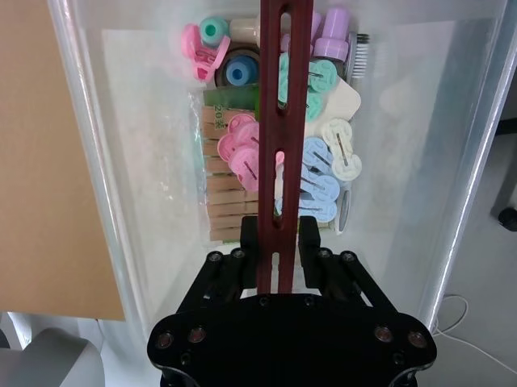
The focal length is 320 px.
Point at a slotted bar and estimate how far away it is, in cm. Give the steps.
Position in the image: (283, 126)
Opposite edges: (260, 145), (302, 147)
Size in pixels = √((302 - 260)² + (147 - 145)²) = 42 px
Actual size ≈ 1.9 cm
Depth = focal length · actual size / size in pixels = 320 · 1.9 / 42 = 14.5 cm
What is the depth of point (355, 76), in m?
0.267
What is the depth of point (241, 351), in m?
0.103
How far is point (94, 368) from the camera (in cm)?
55.1
